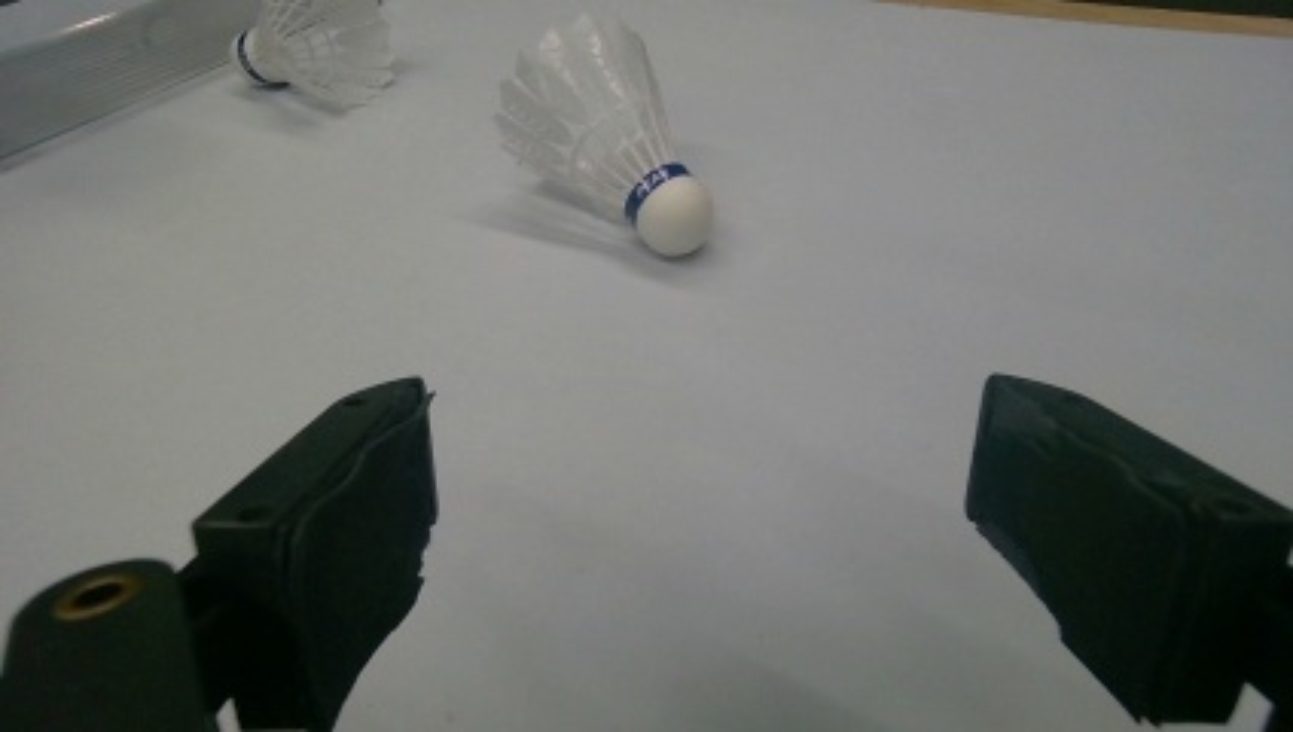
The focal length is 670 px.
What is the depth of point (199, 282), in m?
0.226
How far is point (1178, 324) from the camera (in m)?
0.187
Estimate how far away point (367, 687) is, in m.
0.129
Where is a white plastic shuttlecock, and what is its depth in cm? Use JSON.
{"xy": [580, 117], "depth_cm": 21.4}
